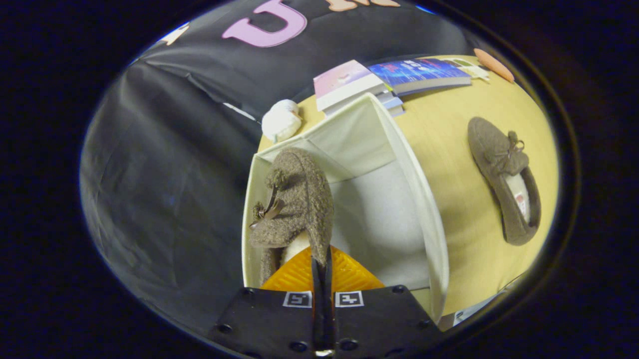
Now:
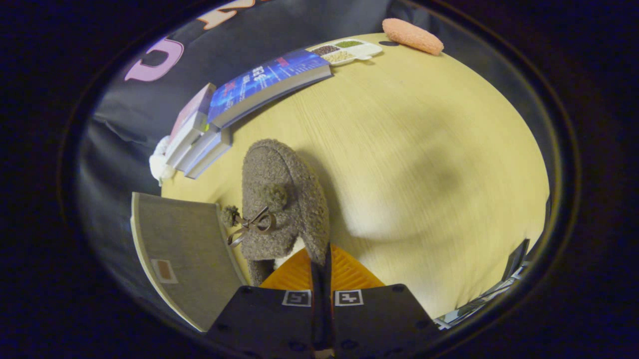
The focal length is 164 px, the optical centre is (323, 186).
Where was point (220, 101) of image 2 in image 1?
[394, 74]
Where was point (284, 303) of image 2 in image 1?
on the gripper
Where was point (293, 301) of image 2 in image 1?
on the gripper
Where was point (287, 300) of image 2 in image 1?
on the gripper
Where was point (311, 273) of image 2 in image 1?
on the gripper
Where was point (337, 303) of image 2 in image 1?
on the gripper
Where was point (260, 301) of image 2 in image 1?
on the gripper
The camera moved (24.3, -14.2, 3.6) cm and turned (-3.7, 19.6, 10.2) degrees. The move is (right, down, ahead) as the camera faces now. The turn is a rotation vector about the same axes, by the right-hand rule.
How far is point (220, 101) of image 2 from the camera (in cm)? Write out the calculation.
Same point in image 1: (394, 74)
Lens distortion: too large to triangulate
Estimated depth ≈ 26.4 cm
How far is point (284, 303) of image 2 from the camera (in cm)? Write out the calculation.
Same point in image 1: it moves with the camera, so can't triangulate
Estimated depth ≈ 5.6 cm
